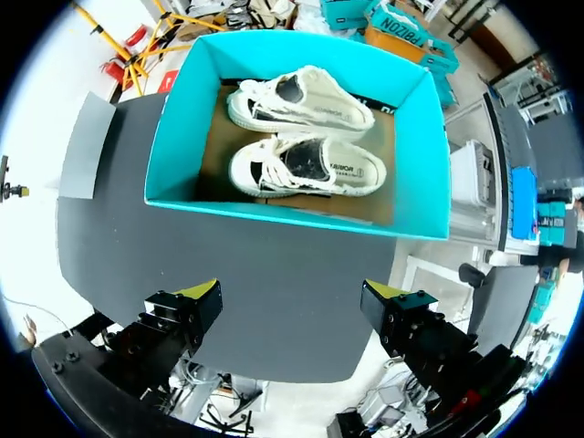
Give the depth of the spot at <376, 301> relative to the camera. Use cm. around 9.1 cm
Please determine how far apart the spot at <242, 283> and the spot at <320, 371> are. Use cm. around 30.4 cm
How far back from the lens is the spot at <320, 371> (cm)? around 35.7 cm
Need depth of the spot at <203, 200> from the camera. Use cm. around 33.0 cm
What's the depth to the spot at <242, 283> (cm)? around 34.7 cm
Give the depth of the spot at <320, 372> relative to the camera. Use cm. around 35.7 cm
